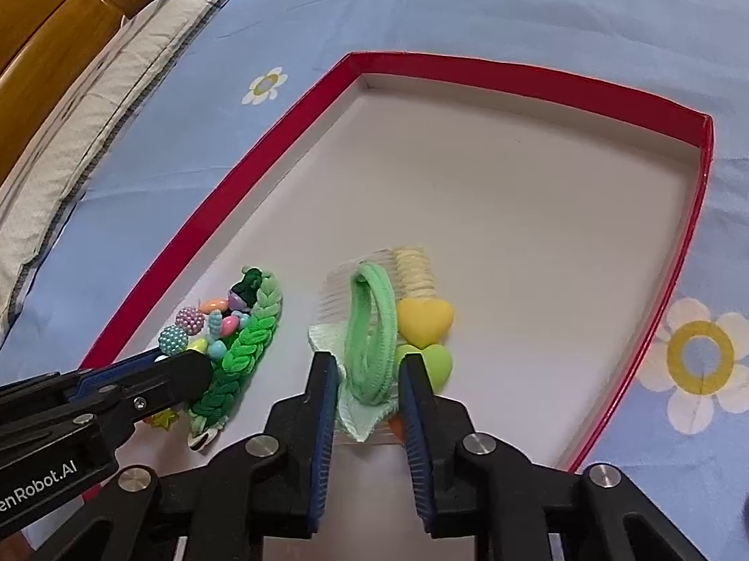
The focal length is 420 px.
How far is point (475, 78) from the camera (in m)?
0.20
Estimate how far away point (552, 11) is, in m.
0.21
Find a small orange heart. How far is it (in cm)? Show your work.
Position in the image: (424, 322)
Edges: (425, 298), (425, 348)
Size in the image = 348 − 298 = 50 px
Actual size ≈ 1.7 cm
Distance from the camera = focal length × actual size ÷ size in the image = 420 × 1.7 ÷ 50 = 14.3 cm
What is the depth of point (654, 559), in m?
0.04
